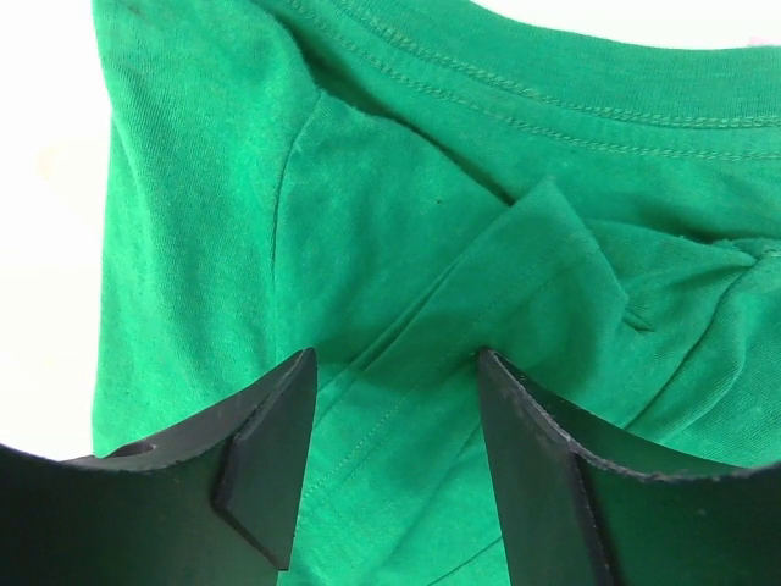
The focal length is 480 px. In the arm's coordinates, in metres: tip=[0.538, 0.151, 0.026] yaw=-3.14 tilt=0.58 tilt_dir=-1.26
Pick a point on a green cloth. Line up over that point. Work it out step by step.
Green cloth: at (394, 186)
Where the gripper would land: (395, 358)
Gap right in the picture ≈ 0.000 m
Gap up in the picture ≈ 0.052 m
Picture right, in the arm's axes = (cos(yaw), sin(yaw)) = (cos(-3.14), sin(-3.14)) = (-1.000, -0.002)
Picture up, in the arm's axes = (-sin(yaw), cos(yaw)) = (0.002, -1.000)
Move = gap right × picture right + gap up × picture up = 0.000 × (-1.000, -0.002) + 0.052 × (0.002, -1.000) = (0.000, -0.052) m
Goal = tip + move = (0.538, 0.151) + (0.000, -0.052) = (0.538, 0.099) m
Length of the move = √(0.000² + (-0.052)²) = 0.052 m
Lined up before the move (within 0.02 m)? 0.052 ≥ 0.02, so no
